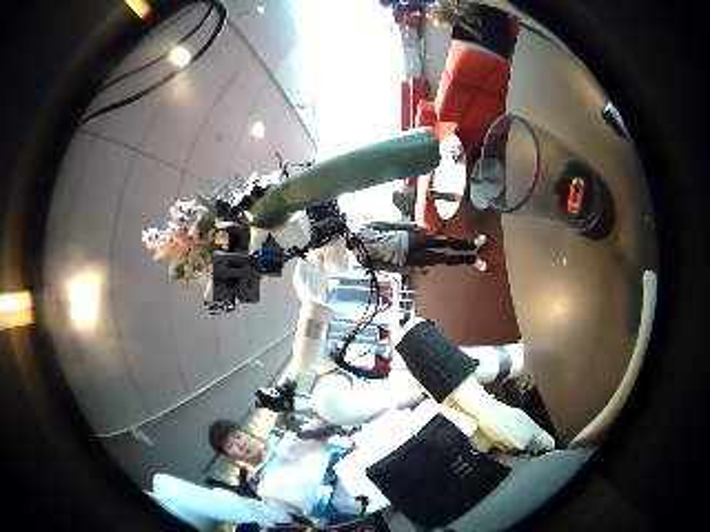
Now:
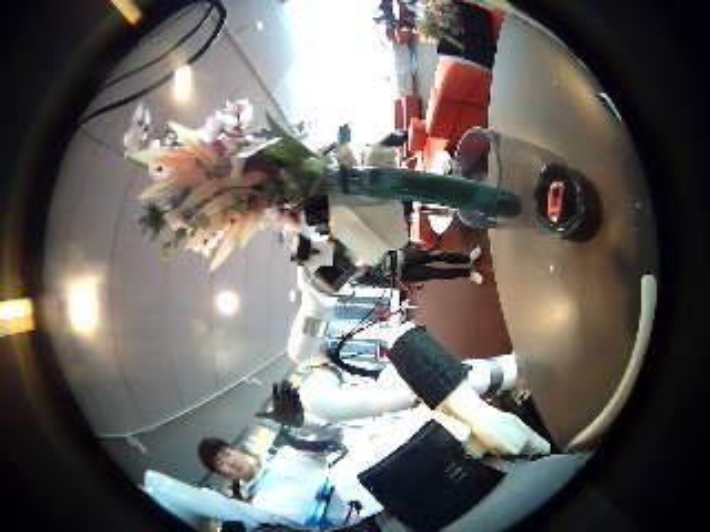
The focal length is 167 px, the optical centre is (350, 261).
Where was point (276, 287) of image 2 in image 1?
hidden
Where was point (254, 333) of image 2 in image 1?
[257, 316]
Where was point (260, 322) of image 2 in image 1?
[264, 305]
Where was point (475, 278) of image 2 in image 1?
[479, 265]
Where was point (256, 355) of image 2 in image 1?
[259, 338]
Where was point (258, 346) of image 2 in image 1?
[262, 329]
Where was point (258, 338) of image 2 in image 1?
[262, 321]
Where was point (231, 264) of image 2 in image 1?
hidden
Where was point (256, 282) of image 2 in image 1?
hidden
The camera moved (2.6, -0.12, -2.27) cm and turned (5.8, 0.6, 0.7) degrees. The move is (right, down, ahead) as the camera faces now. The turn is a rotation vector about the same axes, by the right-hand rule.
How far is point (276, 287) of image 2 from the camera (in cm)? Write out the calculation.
Match in image 1: hidden, so can't triangulate
Estimated depth ≈ 261.4 cm
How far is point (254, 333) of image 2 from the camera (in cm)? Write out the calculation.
Match in image 1: (257, 316)
Lens distortion: too large to triangulate
Estimated depth ≈ 203.8 cm
